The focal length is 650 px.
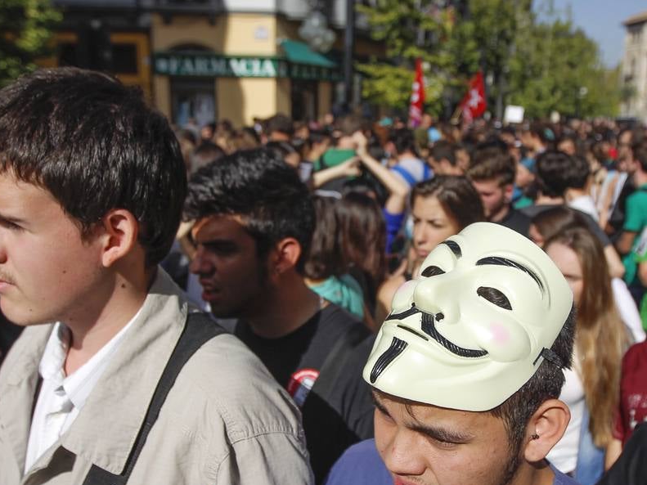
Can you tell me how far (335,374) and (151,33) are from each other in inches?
886

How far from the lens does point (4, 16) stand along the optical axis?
595 inches

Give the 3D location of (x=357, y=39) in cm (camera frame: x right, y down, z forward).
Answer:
(148, -837, 2732)

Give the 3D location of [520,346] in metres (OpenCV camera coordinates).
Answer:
(0.38, 0.20, 1.22)

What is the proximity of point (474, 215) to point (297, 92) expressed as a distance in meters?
21.4

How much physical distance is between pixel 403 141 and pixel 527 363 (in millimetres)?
6636

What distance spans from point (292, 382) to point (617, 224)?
5371mm

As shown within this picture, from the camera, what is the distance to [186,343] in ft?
5.14

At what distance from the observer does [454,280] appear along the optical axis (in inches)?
50.1

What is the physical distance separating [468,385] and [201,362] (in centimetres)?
62

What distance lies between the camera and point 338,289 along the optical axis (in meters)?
3.27

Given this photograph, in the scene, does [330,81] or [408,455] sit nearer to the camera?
[408,455]

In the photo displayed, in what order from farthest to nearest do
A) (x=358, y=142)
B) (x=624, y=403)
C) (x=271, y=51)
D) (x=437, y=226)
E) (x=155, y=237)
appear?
(x=271, y=51)
(x=358, y=142)
(x=437, y=226)
(x=624, y=403)
(x=155, y=237)

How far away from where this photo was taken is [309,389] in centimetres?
213

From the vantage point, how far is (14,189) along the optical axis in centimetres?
152

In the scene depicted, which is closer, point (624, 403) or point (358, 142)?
point (624, 403)

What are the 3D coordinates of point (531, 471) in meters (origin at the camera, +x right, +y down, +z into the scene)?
(0.44, 0.49, 1.32)

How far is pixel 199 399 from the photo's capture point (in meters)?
1.43

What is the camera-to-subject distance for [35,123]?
152 centimetres

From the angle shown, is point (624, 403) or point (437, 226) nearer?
point (624, 403)

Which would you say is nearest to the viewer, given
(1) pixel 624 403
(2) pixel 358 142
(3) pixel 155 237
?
(3) pixel 155 237

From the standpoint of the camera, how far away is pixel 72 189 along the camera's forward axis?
4.95ft

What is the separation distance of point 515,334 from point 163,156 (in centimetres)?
95
